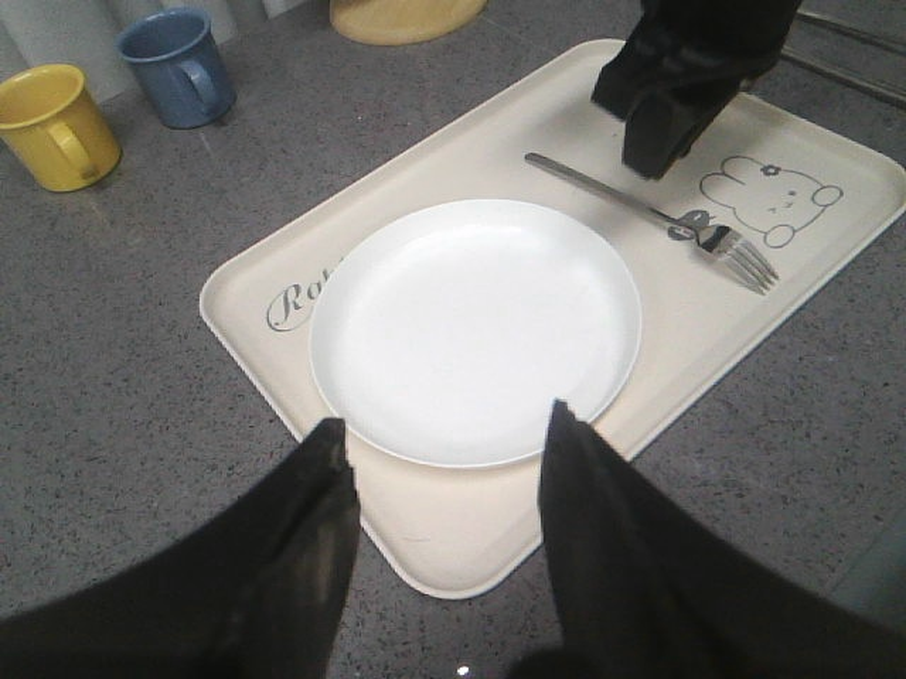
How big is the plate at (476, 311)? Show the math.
Physical size: about 18.2 cm
Opposite edges: (310, 333), (639, 333)
Size in the image = 639 - 310 = 329 px
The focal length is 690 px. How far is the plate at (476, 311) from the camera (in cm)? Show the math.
Depth = focal length * physical size / size in the image = 690 * 18.2 / 329 = 38.2 cm
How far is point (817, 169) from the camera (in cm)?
44.2
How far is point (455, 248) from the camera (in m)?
0.44
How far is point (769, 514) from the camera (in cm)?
31.4
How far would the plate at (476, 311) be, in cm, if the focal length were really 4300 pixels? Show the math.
Depth = focal length * physical size / size in the image = 4300 * 18.2 / 329 = 237.9 cm
